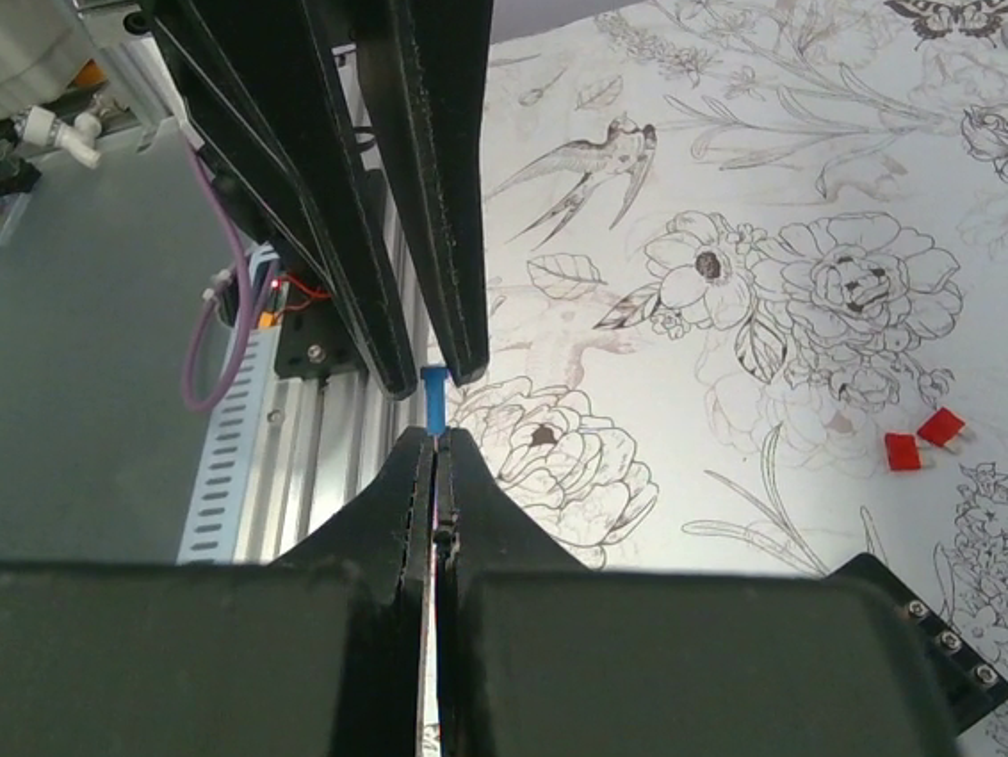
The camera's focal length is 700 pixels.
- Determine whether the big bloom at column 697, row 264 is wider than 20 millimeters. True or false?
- True
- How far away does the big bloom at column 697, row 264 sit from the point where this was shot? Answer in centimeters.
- Close to 44.4 centimeters.
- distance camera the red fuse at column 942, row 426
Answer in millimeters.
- It's roughly 338 millimeters from the lens.
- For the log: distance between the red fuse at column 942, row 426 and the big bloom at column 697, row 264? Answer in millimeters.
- My estimate is 163 millimeters.
